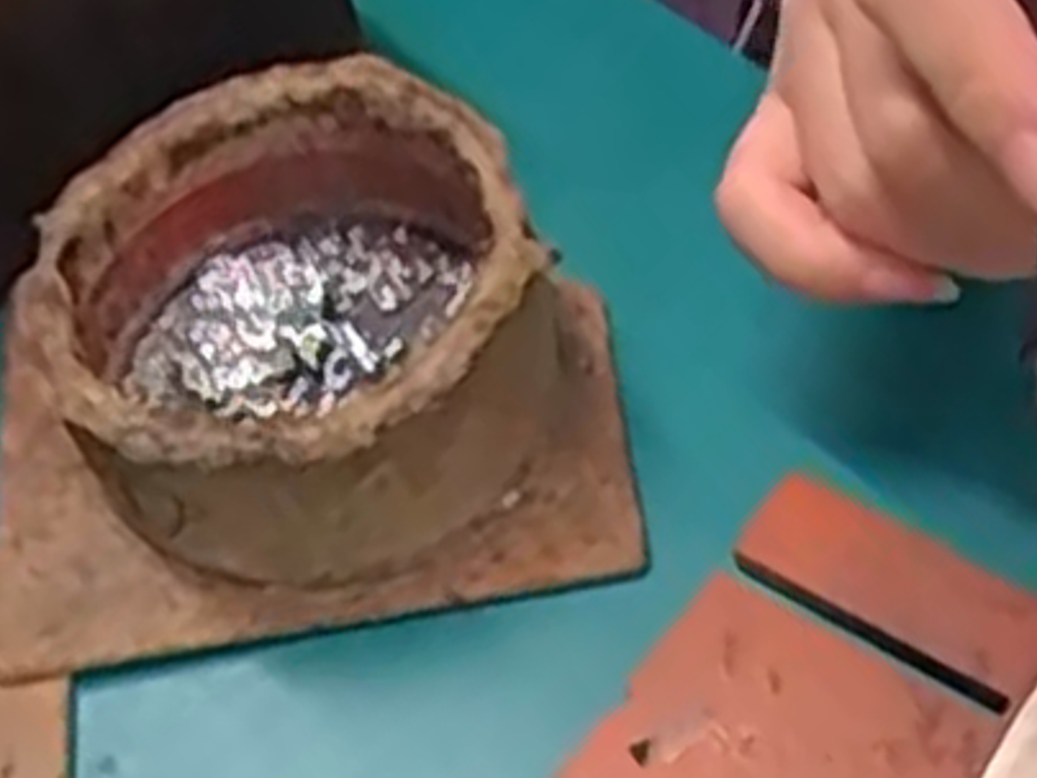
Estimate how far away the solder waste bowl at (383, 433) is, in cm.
31.1
